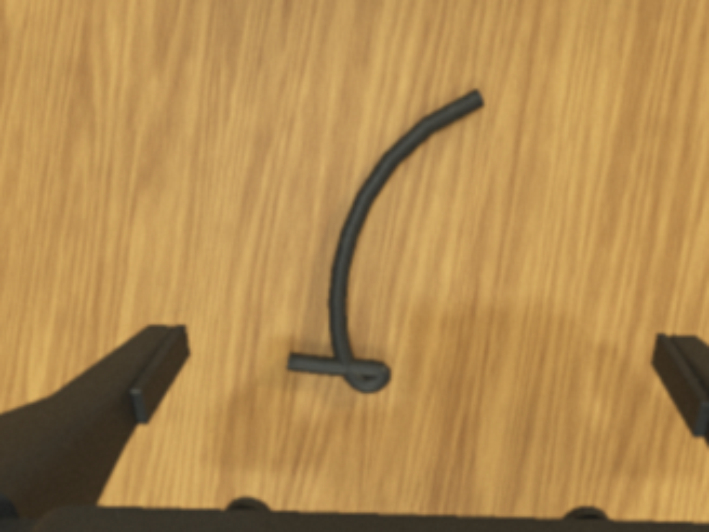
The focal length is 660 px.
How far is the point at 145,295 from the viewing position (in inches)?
8.30

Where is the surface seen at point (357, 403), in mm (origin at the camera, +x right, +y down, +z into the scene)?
(1, 44, 207)

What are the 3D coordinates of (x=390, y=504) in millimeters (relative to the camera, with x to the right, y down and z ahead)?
(11, 76, 207)

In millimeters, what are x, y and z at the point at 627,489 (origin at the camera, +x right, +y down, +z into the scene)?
(87, 72, 202)

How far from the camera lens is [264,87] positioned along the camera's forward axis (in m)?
0.208

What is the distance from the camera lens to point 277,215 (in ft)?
0.682

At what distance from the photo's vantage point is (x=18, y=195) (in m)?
0.213

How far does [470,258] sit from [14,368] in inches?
5.81

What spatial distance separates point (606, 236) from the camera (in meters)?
0.202

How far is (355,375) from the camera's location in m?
0.202

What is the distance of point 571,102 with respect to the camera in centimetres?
20.2

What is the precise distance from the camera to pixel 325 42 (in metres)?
0.206

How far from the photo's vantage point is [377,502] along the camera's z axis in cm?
20.7
